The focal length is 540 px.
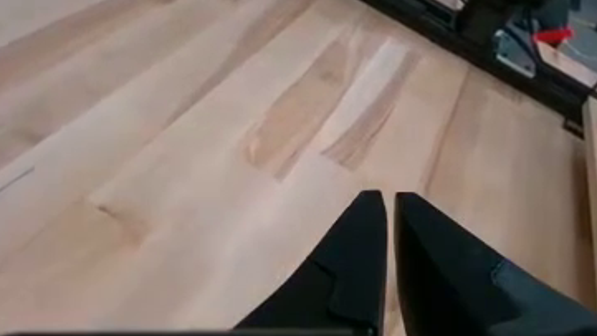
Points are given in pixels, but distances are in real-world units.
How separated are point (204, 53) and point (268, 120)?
0.280ft

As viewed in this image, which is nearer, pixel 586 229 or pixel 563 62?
pixel 586 229

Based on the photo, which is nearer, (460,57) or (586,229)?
(586,229)

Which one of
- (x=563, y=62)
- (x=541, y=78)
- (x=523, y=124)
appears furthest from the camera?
(x=563, y=62)

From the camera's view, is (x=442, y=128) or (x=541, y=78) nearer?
(x=442, y=128)

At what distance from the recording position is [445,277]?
7.2 cm

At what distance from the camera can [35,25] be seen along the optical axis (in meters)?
0.410

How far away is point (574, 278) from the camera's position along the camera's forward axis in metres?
0.417

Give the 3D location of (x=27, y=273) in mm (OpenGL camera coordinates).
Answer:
(-133, -52, -285)

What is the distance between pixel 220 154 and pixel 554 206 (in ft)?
1.004

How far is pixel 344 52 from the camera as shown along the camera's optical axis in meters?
0.540

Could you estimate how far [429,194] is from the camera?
0.430 m

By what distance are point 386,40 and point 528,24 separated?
9.09 inches

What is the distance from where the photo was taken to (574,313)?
6.1 centimetres

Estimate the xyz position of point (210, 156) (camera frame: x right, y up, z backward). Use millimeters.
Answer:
(-59, 9, -380)

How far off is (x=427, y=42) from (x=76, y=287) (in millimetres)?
472

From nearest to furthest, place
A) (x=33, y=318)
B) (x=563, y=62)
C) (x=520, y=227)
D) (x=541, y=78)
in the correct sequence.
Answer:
(x=33, y=318) → (x=520, y=227) → (x=541, y=78) → (x=563, y=62)

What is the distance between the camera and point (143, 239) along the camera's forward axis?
319 millimetres

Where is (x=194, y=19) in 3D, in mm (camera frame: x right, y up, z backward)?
(-92, 134, -488)

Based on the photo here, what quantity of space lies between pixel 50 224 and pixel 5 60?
139 millimetres

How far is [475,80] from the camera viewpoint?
598mm

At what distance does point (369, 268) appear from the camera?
73 millimetres

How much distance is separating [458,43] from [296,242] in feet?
1.236
